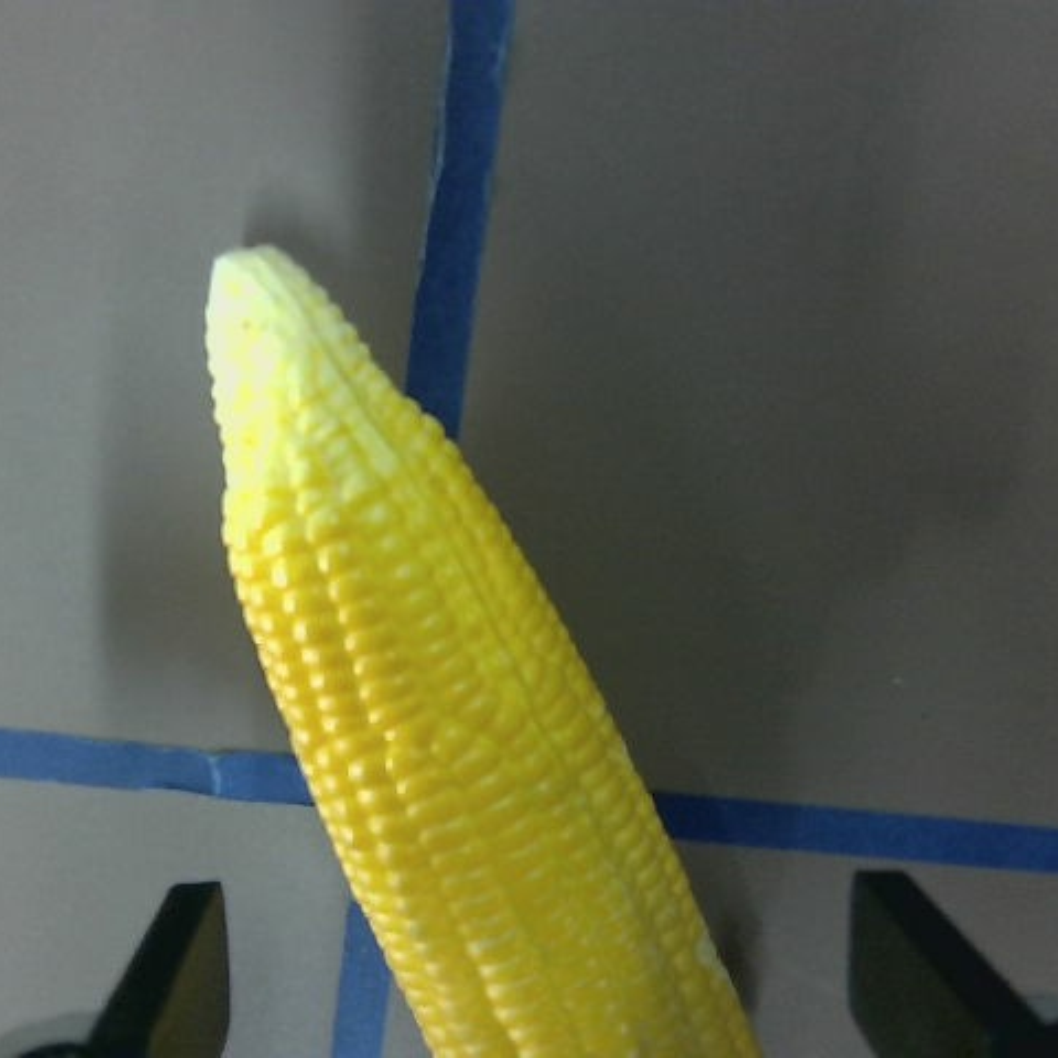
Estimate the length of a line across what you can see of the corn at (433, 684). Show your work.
Physical span ≈ 4.5 cm
Edge pixels: (297, 751), (560, 623)
Span in the image = √((560 − 297)² + (751 − 623)²) = 292 px
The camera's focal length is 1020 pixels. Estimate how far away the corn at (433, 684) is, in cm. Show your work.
Depth = focal length × physical span / span in the image = 1020 × 4.5 / 292 = 15.7 cm
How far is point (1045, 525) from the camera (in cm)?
18.5
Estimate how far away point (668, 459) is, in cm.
18.1
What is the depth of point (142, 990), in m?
0.116
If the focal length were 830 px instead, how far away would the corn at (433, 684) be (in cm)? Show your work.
Depth = focal length × physical span / span in the image = 830 × 4.5 / 292 = 12.8 cm
